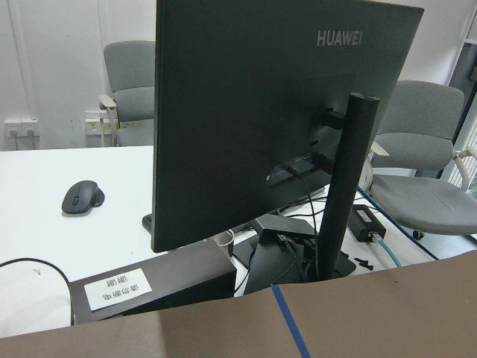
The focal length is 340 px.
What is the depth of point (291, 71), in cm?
42.8
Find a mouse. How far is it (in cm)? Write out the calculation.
Location: (83, 197)
Edges: (62, 207), (99, 188)
Size in pixels = sqrt((99 - 62)^2 + (207 - 188)^2) = 42 px
Physical size ≈ 8.5 cm
Distance = focal length * physical size / size in pixels = 340 * 8.5 / 42 = 68.8 cm
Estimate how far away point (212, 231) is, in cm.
48.7
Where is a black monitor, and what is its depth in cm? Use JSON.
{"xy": [257, 77], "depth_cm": 39.7}
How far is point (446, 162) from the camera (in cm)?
171.8
